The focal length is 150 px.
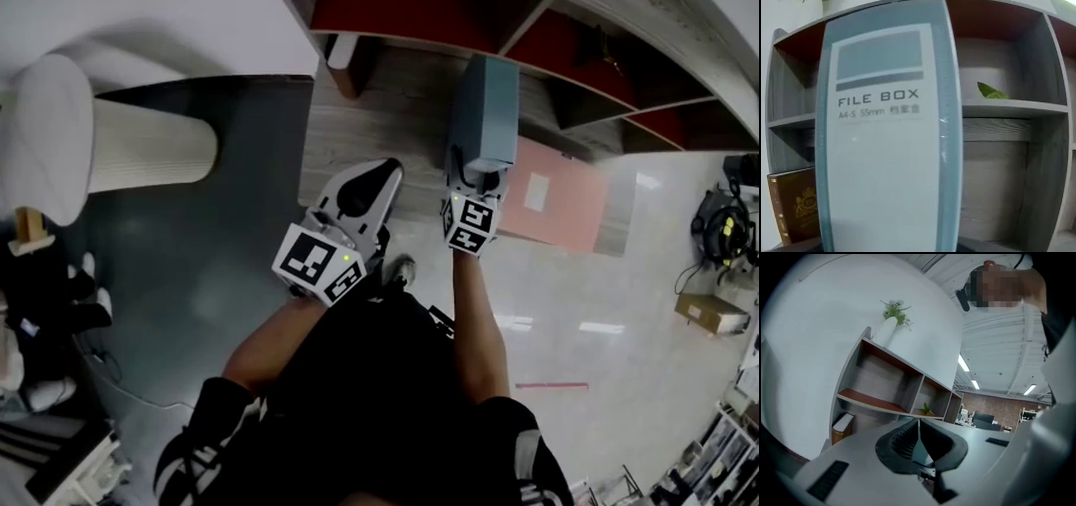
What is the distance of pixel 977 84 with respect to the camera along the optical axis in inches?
13.21

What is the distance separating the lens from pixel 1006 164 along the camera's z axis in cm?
35.2

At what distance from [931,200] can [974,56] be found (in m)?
0.417

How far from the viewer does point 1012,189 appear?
0.345 m

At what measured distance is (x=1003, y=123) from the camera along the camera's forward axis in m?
0.347

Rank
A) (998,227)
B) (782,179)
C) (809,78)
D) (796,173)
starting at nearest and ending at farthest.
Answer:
1. (782,179)
2. (796,173)
3. (998,227)
4. (809,78)

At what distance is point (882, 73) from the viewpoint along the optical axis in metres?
0.055

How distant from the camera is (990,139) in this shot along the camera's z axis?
0.350 meters

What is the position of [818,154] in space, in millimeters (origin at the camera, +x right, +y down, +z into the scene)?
(-42, 11, 53)

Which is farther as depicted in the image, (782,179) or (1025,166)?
(1025,166)

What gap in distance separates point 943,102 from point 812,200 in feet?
1.280

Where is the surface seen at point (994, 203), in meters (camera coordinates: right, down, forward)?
(0.209, 0.189, 0.343)

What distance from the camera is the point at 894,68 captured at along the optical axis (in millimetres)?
56

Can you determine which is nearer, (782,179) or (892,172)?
(892,172)

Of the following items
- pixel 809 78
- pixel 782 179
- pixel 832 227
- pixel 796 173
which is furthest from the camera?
pixel 809 78

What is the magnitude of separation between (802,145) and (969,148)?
44.9 centimetres

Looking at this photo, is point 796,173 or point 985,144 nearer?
point 796,173

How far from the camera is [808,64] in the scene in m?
0.392

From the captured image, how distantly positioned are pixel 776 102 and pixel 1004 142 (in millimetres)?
567

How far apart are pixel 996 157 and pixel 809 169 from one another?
0.464 metres

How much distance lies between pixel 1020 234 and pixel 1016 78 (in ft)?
1.343

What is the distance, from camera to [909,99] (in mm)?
54

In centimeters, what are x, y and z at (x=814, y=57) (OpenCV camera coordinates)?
(-29.2, -22.1, 37.5)
